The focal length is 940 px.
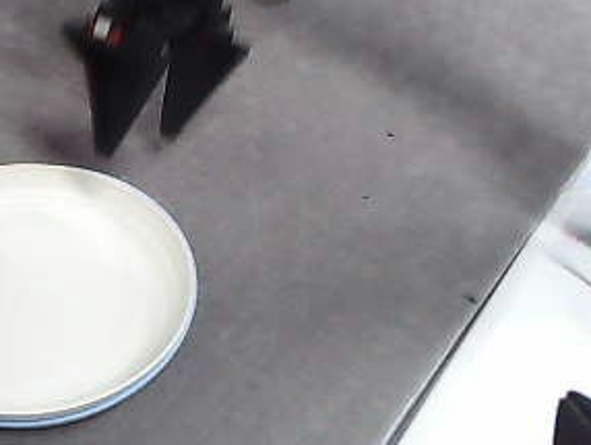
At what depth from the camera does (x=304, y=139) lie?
2.357 ft

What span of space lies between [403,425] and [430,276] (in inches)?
4.60

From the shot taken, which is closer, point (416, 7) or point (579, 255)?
point (579, 255)

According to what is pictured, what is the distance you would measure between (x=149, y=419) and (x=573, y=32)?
54.1 cm

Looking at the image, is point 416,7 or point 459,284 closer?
point 459,284

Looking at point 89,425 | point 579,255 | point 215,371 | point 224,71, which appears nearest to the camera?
point 89,425

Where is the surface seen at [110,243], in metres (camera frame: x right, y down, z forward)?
(-0.123, 0.014, 0.618)

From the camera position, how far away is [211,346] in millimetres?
581

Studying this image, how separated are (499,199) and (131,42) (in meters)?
0.296

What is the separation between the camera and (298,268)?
2.075ft

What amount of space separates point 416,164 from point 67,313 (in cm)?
28.9

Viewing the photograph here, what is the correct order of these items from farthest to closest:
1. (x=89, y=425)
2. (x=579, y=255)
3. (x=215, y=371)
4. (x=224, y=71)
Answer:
1. (x=579, y=255)
2. (x=224, y=71)
3. (x=215, y=371)
4. (x=89, y=425)

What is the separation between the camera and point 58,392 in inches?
21.39

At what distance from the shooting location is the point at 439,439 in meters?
0.562

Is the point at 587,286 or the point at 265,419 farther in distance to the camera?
the point at 587,286

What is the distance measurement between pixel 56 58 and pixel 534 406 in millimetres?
443

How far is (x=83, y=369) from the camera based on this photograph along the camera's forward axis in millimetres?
555

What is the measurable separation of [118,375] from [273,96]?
0.937 ft

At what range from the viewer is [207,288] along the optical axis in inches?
24.05

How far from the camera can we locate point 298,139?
717mm

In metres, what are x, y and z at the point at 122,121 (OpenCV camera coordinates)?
(-0.117, -0.069, 0.626)

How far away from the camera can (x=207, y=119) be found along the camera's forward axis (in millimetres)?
717

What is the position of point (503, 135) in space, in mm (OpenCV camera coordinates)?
(162, -69, 753)
